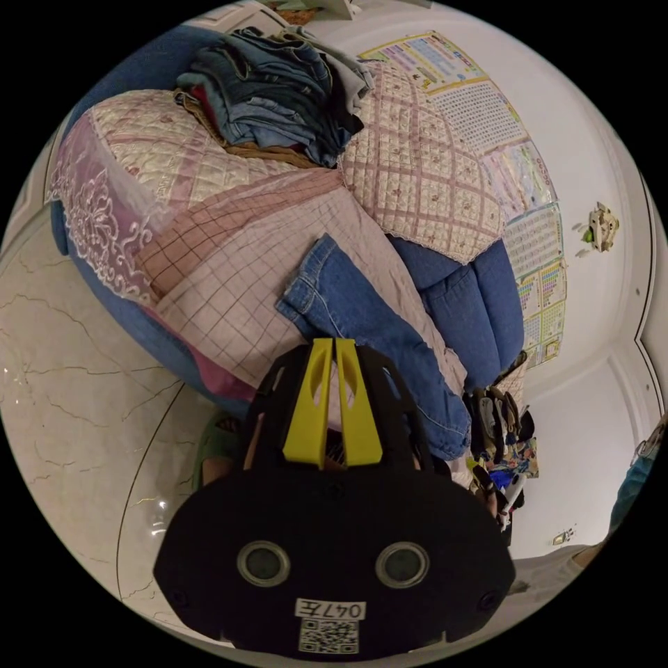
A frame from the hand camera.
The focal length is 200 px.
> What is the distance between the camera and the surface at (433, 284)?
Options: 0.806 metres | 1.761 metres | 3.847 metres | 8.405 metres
1.761 metres
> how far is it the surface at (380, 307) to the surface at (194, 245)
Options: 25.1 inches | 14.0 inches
25.1 inches
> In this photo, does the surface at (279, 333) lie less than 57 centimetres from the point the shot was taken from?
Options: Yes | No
Yes
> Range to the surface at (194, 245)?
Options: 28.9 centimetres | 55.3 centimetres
28.9 centimetres
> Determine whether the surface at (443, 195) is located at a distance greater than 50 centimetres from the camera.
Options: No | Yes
Yes
